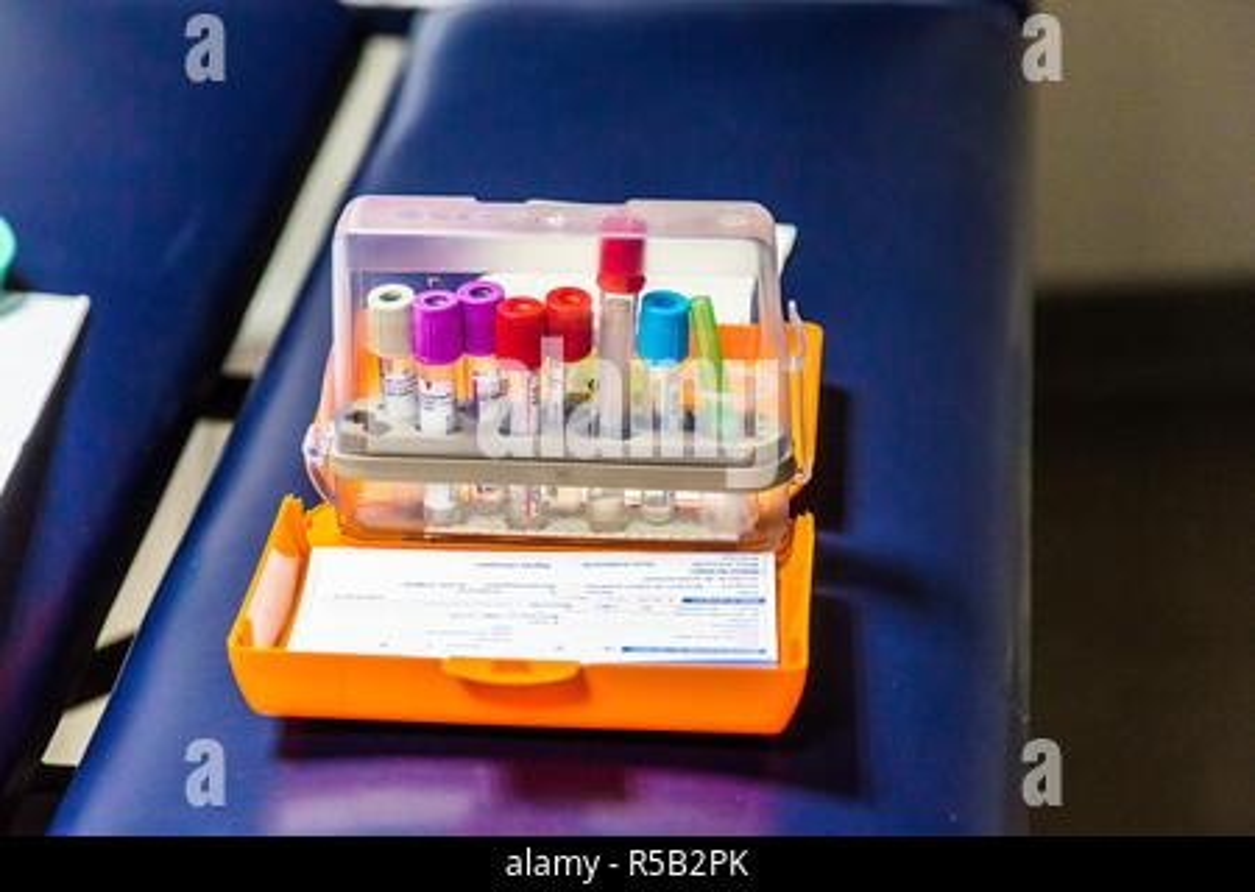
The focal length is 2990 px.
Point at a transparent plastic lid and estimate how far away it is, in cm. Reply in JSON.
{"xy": [561, 341], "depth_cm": 102.8}
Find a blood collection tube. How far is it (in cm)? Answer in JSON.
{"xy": [614, 355], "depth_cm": 103.8}
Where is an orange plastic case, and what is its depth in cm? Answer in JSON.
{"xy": [539, 678], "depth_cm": 97.1}
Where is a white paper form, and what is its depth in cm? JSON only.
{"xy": [539, 606], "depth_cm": 100.2}
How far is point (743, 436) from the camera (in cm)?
102.6
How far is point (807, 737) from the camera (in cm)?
99.5
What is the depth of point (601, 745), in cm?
98.8
